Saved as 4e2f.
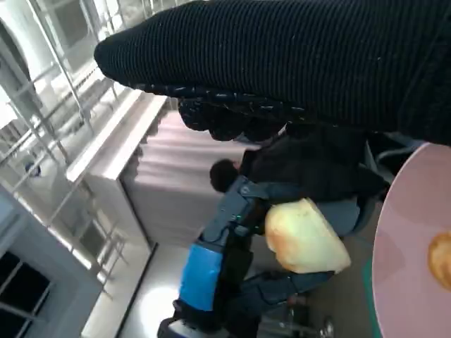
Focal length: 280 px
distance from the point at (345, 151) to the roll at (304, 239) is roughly nine hundred eight millimetres
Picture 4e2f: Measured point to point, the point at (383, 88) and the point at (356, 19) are nineteen millimetres apart.
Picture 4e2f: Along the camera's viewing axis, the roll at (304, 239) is one hundred seventy-eight millimetres out.
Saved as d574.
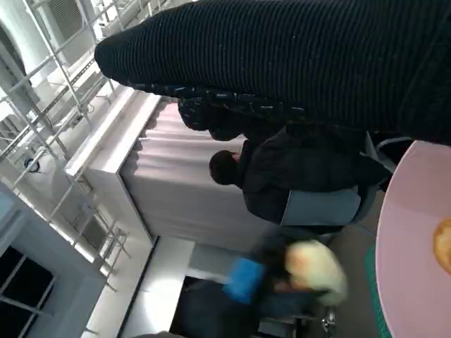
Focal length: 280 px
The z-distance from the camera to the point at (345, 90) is sixty-five millimetres.
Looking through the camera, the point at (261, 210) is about one thousand one hundred twenty-two millimetres away.
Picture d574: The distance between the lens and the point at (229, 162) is one thousand two hundred fifty-nine millimetres.
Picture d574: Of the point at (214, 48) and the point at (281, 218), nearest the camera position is the point at (214, 48).
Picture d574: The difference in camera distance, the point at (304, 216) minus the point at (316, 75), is one thousand twenty-four millimetres.
